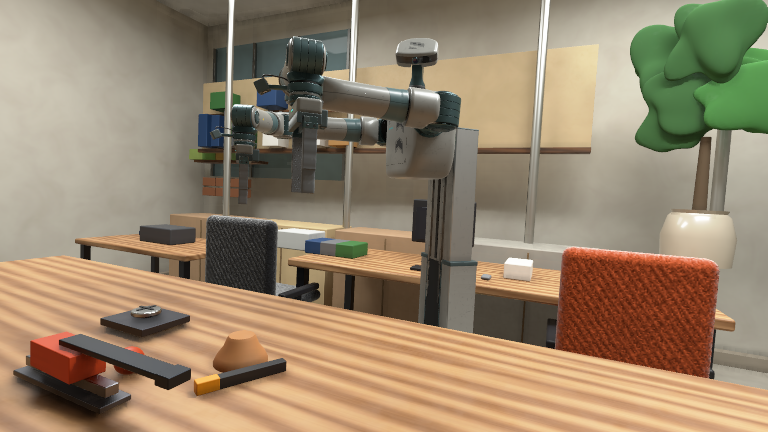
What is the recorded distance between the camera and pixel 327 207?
4.402m

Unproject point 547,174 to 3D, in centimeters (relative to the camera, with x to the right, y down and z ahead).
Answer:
(147.8, -37.5, 344.4)

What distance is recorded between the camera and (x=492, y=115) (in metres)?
3.121

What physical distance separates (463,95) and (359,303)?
1.950m

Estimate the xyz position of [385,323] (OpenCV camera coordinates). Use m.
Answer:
(0.004, 0.309, 1.096)

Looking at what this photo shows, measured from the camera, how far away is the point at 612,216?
3248 millimetres

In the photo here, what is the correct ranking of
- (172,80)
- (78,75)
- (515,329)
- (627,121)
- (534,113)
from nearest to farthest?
1. (515,329)
2. (534,113)
3. (627,121)
4. (78,75)
5. (172,80)

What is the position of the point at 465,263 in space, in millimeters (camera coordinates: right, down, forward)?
(303, 176, 1415)

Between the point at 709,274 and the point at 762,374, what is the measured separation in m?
2.386

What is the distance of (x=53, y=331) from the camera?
3.021 ft

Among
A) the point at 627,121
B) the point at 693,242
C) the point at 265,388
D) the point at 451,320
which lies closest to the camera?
the point at 265,388

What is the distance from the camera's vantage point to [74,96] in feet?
12.249

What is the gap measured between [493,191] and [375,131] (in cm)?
231.8

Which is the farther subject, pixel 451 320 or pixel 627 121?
pixel 627 121

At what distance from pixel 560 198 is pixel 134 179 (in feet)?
14.798

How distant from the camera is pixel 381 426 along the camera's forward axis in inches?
23.96

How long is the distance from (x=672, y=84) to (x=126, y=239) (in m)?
3.914

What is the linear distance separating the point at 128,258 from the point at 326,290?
8.517ft

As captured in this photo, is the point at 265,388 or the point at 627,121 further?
the point at 627,121

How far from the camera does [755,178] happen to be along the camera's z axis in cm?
286.3

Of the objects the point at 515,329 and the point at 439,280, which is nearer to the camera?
the point at 439,280

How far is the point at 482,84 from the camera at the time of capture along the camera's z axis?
3.146 meters

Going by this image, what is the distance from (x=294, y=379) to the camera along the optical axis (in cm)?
74.6
